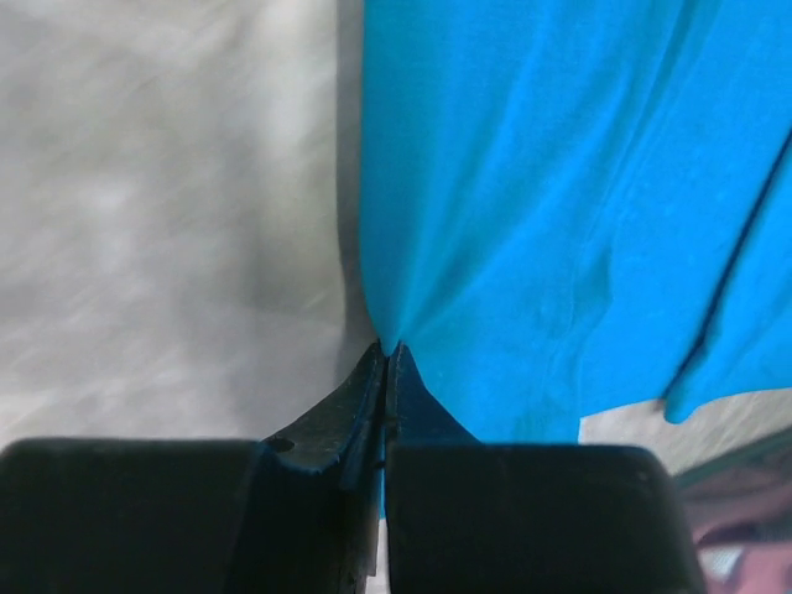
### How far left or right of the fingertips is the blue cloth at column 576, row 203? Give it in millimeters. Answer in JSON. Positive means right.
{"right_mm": 59}

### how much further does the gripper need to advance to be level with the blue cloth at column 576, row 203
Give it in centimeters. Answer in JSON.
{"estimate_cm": 3.9}

